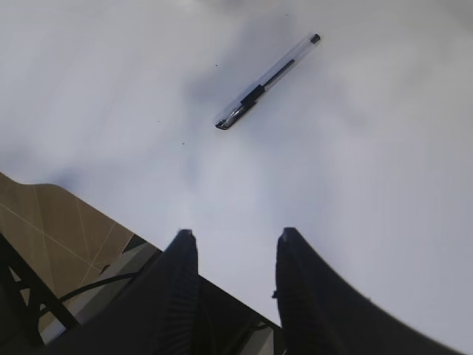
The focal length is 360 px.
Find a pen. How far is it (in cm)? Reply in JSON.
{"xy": [281, 68], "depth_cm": 40.9}
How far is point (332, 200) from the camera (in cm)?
38.8
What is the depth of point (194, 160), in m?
0.417
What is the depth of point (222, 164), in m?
0.411
